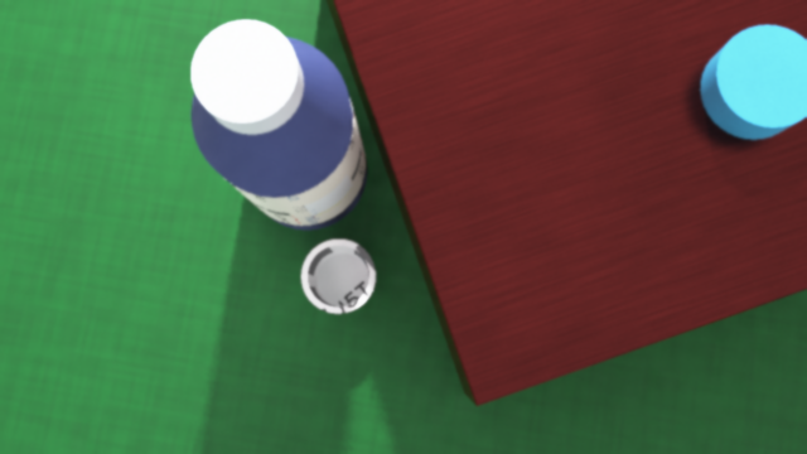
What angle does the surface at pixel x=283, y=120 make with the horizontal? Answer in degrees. around 88°
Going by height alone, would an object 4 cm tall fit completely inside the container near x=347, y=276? nope
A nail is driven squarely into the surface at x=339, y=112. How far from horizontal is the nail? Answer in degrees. around 27°
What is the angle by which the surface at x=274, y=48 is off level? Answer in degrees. around 0°
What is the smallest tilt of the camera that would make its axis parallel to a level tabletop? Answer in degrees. around 82°
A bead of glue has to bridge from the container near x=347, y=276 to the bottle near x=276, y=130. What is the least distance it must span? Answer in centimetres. around 1 cm
